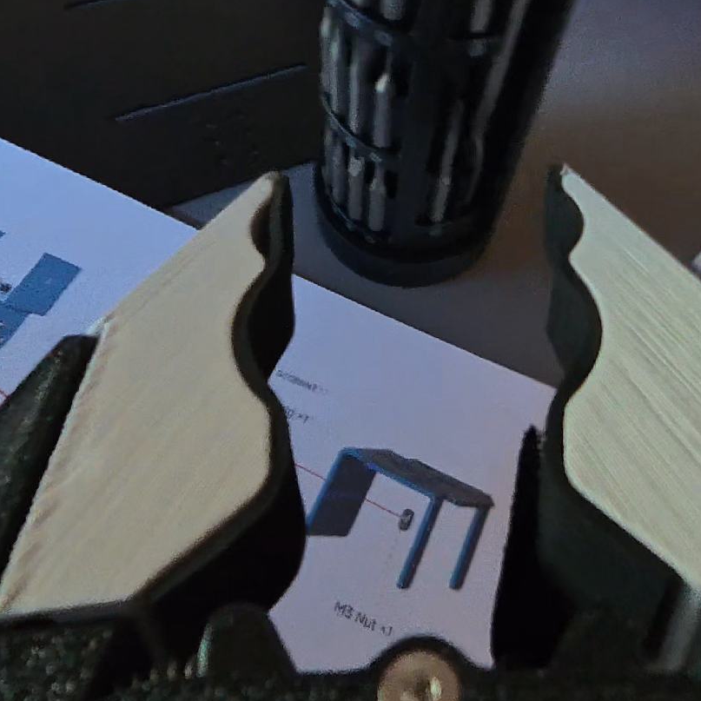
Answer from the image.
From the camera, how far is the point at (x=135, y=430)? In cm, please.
8.3 centimetres.
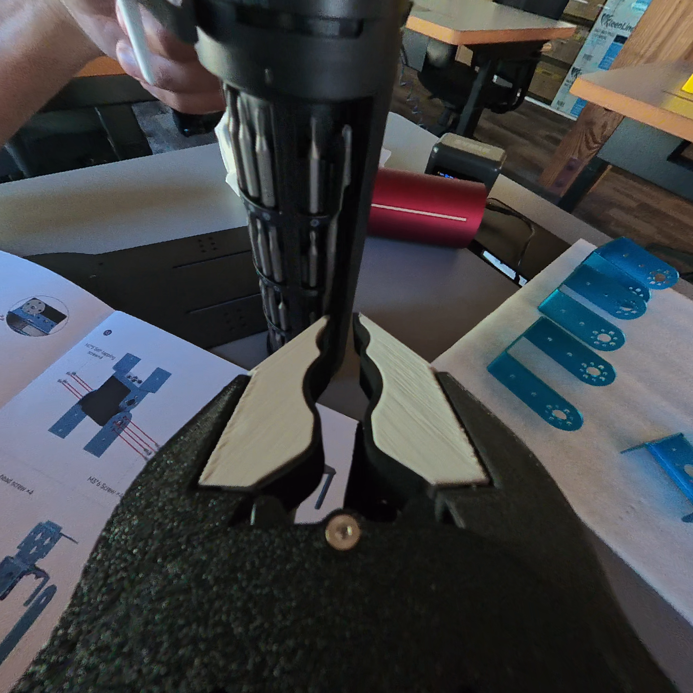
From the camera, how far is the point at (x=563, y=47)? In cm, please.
275.7 centimetres.
